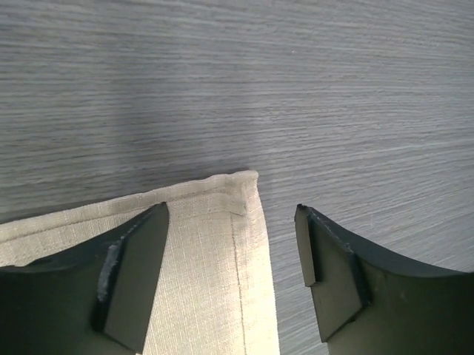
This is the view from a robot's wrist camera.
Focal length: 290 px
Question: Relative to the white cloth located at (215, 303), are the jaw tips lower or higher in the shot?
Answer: higher

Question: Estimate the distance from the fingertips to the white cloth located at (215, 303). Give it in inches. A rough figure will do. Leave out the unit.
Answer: 3

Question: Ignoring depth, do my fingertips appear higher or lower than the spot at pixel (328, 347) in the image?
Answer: higher

